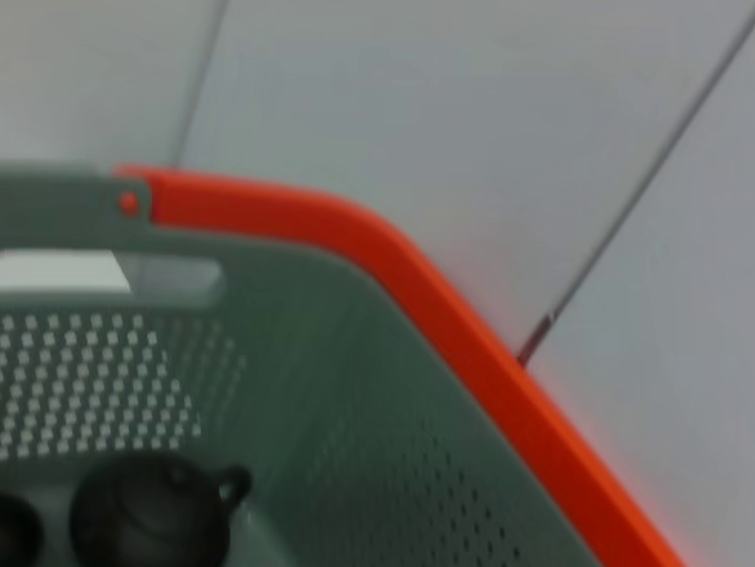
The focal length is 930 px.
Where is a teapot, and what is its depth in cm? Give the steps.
Pixel: (154, 535)
Opposite edges: (69, 527), (227, 527)
Size in pixels = 227 - 69 = 158 px
True size: about 7.7 cm
Distance = focal length * true size / size in pixels = 930 * 7.7 / 158 = 45.3 cm
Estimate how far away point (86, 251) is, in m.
0.40
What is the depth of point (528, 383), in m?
0.38
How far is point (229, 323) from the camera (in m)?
0.46
